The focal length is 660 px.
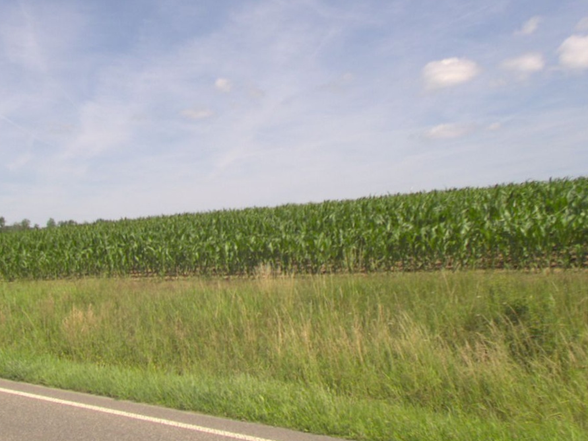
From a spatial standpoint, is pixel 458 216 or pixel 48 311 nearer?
pixel 48 311

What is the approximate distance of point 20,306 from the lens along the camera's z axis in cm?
1367

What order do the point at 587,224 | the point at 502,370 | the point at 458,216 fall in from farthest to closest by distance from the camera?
the point at 458,216, the point at 587,224, the point at 502,370

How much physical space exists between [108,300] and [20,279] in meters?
5.80

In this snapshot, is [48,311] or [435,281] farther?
[48,311]

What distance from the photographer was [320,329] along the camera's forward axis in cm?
976

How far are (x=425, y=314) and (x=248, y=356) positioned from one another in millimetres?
2516

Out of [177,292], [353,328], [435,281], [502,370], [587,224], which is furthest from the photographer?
[177,292]

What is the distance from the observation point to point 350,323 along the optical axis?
32.0ft

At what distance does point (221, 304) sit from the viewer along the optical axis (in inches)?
432

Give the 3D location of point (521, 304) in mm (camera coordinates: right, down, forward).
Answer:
(2692, 999, 8566)

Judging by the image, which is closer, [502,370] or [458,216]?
[502,370]

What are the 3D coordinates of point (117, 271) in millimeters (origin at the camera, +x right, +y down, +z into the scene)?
(-4263, 1191, 15445)

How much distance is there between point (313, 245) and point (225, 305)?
270 cm

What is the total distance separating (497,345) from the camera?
8.43m

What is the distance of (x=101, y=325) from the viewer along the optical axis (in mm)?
11406

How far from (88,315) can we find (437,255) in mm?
6543

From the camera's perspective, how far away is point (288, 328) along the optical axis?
9.81 metres

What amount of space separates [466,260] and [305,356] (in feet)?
13.9

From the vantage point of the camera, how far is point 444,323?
362 inches

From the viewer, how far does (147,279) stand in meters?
14.4

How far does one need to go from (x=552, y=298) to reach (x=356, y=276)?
14.9 ft

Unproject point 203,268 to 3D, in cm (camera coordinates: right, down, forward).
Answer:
(-199, 101, 1427)
